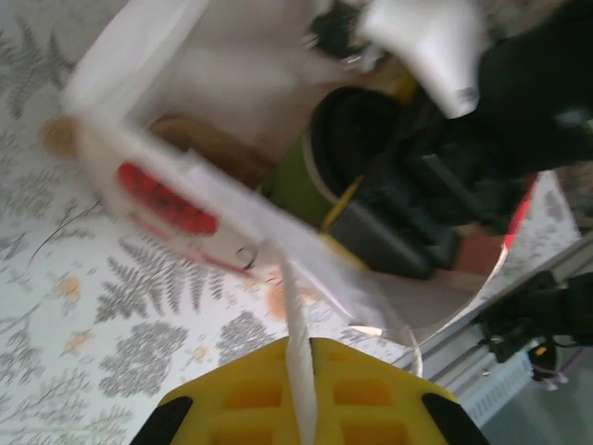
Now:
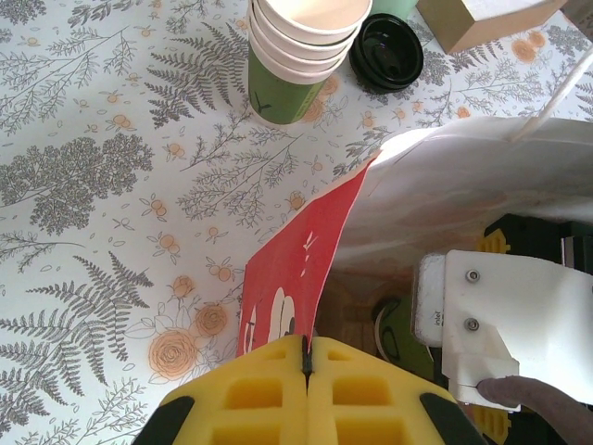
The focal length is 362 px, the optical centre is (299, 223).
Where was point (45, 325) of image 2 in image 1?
out of view
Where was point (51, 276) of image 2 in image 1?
out of view
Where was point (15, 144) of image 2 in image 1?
out of view
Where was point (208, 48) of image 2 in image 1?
out of view
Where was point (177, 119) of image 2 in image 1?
out of view
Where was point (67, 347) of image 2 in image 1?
out of view
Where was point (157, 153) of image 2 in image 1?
out of view
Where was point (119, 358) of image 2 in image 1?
[11, 113]
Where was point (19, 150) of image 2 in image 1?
out of view
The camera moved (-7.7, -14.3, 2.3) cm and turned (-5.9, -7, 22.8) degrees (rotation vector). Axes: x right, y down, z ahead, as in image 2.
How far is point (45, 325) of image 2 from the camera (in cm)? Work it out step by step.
In image 1: out of view, so can't triangulate
Estimated depth ~ 29.4 cm
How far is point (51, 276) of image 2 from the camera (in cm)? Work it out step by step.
In image 1: out of view, so can't triangulate
Estimated depth ~ 30.5 cm
